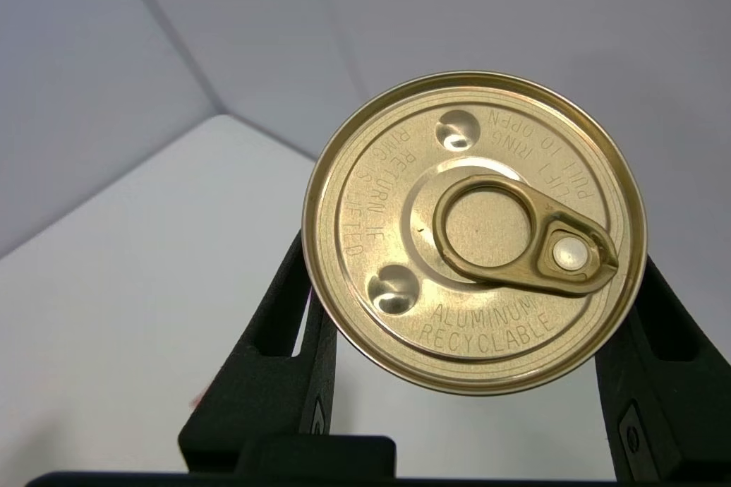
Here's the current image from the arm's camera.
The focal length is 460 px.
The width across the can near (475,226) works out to 6.9cm.
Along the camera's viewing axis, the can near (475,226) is 9.1cm out.
